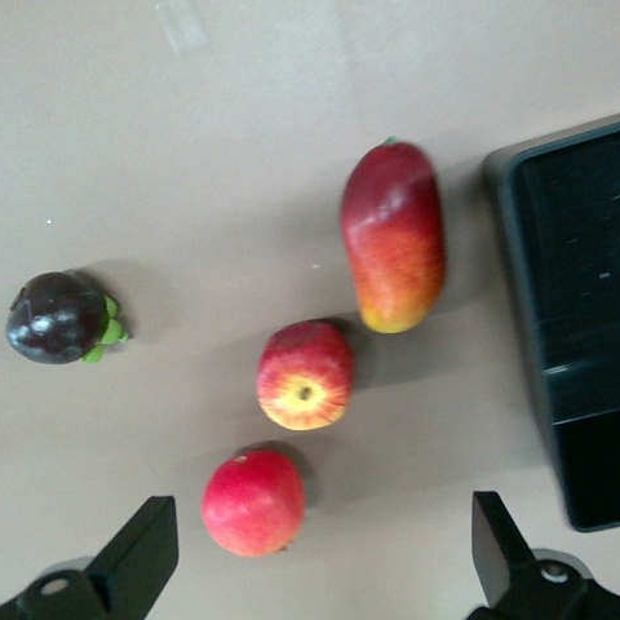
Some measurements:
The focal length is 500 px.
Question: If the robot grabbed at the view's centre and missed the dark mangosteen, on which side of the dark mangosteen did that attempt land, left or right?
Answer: Right.

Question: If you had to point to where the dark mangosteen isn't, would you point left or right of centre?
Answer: Right.

